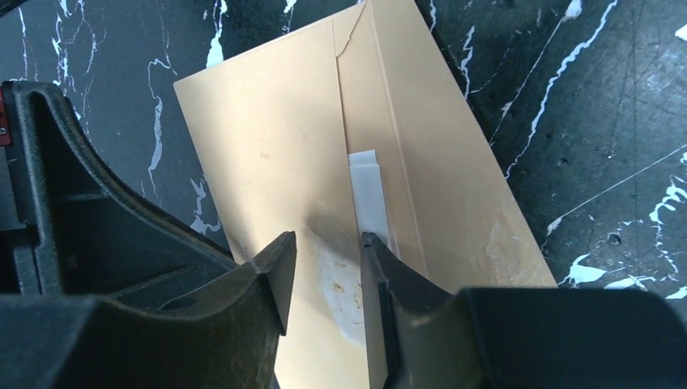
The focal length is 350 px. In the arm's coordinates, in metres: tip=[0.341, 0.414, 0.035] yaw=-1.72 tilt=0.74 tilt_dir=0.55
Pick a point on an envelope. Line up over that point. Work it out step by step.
Envelope: at (344, 89)
Going straight down, the gripper lands at: (337, 231)
Offset right in the picture ~ 0.004 m
Offset up in the picture ~ 0.061 m
Picture right, in the arm's axes = (cos(yaw), sin(yaw)) = (cos(-1.72), sin(-1.72)) = (-0.149, -0.989)
Picture up, in the arm's axes = (-sin(yaw), cos(yaw)) = (0.989, -0.149)
Move = offset right * picture right + offset up * picture up = 0.004 * (-0.149, -0.989) + 0.061 * (0.989, -0.149) = (0.060, -0.013) m
Goal = tip + move = (0.341, 0.414) + (0.060, -0.013) = (0.401, 0.401) m
Length of the move = sqrt(0.060**2 + (-0.013)**2) = 0.061 m
Lined up before the move (within 0.02 m)? 0.061 >= 0.02, so no
